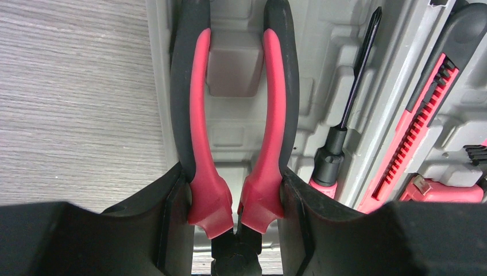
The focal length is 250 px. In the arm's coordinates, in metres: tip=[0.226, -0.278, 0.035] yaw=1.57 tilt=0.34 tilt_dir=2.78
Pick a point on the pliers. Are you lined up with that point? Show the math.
Pliers: pixel (259, 206)
Spot straight below the gripper: (238, 169)
Gap right in the image ≈ 0.006 m
Gap up in the image ≈ 0.007 m, after correcting for the viewing angle (in raw pixels, the point is below the landing spot)
Image right, in the arm's axes = (cos(yaw), sin(yaw)) = (cos(1.57), sin(1.57)) = (0.001, 1.000)
Image up, in the arm's axes = (-sin(yaw), cos(yaw)) = (-1.000, 0.001)
Move = gap right * image right + gap up * image up = 0.006 * (0.001, 1.000) + 0.007 * (-1.000, 0.001) = (-0.007, 0.006) m
New position = tip + move = (0.226, -0.278) + (-0.007, 0.006) = (0.219, -0.272) m
Length of the move = sqrt((-0.007)^2 + 0.006^2) = 0.009 m
Lined up (within 0.02 m)? 0.009 < 0.02, so yes
